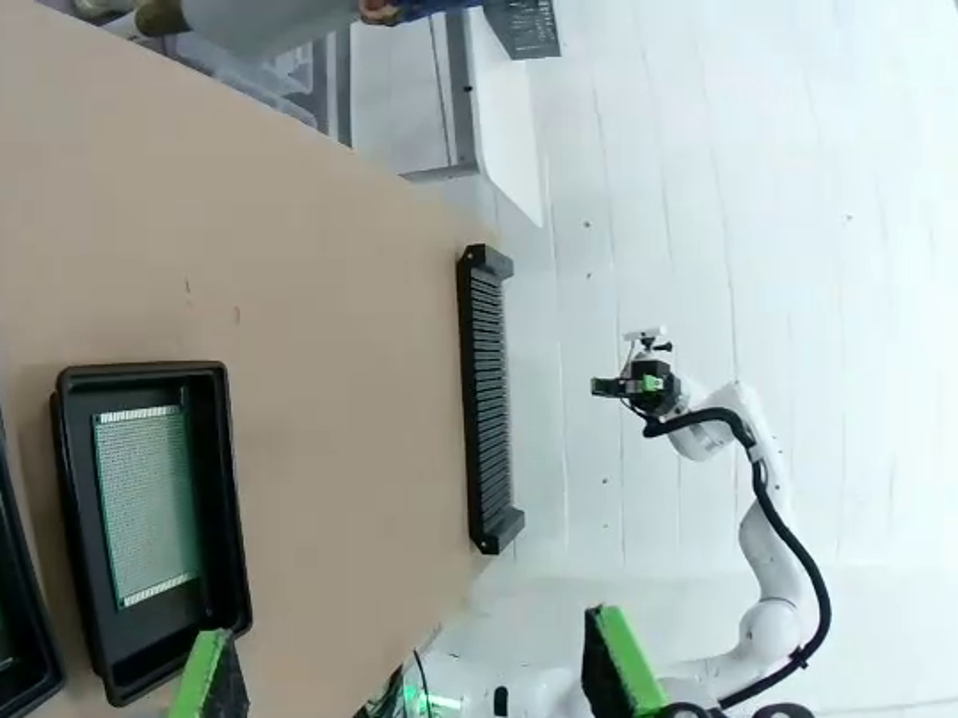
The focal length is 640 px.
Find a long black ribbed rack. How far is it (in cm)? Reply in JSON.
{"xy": [496, 523], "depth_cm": 104.5}
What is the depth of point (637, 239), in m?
1.983
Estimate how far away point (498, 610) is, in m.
2.296
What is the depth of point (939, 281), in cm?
159.9
